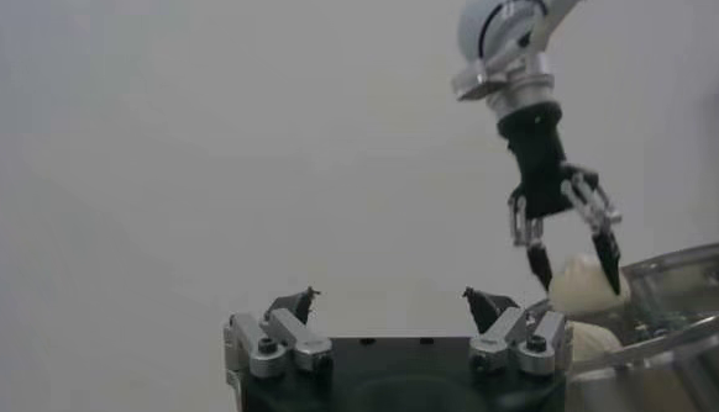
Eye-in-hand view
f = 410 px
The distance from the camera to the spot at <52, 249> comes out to 66.9 cm.
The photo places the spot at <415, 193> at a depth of 75.9 cm.
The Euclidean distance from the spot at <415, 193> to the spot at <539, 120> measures 37.7 cm.
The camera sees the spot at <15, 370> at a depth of 63.2 cm.
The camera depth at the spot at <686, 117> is 89.5 cm.
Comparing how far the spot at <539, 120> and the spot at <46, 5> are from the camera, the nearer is the spot at <539, 120>.
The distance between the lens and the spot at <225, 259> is 69.5 cm.
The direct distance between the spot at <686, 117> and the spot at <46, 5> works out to 132.8 cm.
